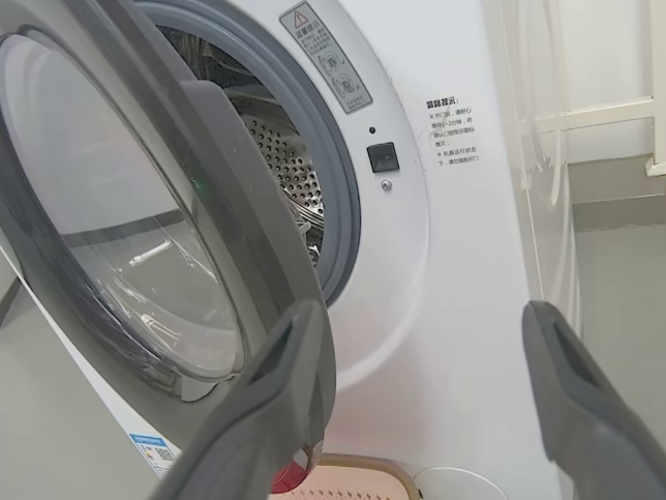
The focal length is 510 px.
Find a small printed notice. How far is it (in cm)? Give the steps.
Pixel: (450, 116)
Opposite edges: (446, 98), (458, 165)
Size in the image = √((458 − 446)² + (165 − 98)²) = 68 px
Real size ≈ 4.4 cm
Depth = focal length × real size / size in the image = 510 × 4.4 / 68 = 33.0 cm
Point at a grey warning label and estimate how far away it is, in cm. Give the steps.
Pixel: (303, 23)
Opposite edges: (293, 9), (363, 107)
Size in the image = √((363 − 293)² + (107 − 9)²) = 120 px
Real size ≈ 7.8 cm
Depth = focal length × real size / size in the image = 510 × 7.8 / 120 = 33.1 cm
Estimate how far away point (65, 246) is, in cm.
49.8
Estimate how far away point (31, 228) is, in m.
0.482
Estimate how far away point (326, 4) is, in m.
0.326
